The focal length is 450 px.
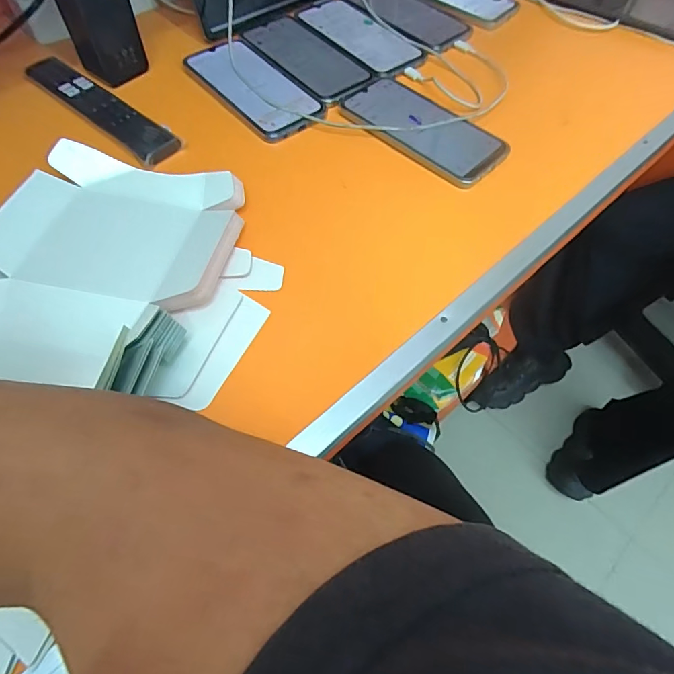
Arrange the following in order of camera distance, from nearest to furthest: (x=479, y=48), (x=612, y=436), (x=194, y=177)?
1. (x=194, y=177)
2. (x=479, y=48)
3. (x=612, y=436)

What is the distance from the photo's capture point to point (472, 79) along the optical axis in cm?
52.2

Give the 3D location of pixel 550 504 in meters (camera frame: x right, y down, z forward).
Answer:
(0.505, 0.396, 1.096)

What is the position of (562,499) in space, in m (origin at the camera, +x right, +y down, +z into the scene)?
(0.534, 0.385, 1.096)

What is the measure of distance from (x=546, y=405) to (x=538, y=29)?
893 mm

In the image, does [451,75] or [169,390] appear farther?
[451,75]

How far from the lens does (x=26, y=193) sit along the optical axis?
0.363 metres

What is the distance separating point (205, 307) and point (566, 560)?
1100 mm

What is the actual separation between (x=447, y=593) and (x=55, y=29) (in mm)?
709

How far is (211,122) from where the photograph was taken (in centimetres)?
46.2

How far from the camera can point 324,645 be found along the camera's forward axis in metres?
0.101

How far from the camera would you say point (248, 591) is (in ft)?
0.361

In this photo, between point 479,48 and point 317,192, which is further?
point 479,48

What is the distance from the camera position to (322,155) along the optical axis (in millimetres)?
441

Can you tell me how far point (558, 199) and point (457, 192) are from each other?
9.8 cm

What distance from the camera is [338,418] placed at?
0.311 meters

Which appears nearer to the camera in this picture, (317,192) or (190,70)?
(317,192)

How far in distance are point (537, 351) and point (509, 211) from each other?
809 mm

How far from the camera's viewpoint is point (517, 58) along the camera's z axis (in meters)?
0.542

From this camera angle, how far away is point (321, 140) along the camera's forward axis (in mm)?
452

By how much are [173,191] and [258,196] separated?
74 mm

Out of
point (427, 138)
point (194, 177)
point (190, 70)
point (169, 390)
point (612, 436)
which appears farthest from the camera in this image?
point (612, 436)

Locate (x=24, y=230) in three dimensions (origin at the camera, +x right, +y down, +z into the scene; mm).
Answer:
(-245, -84, 351)
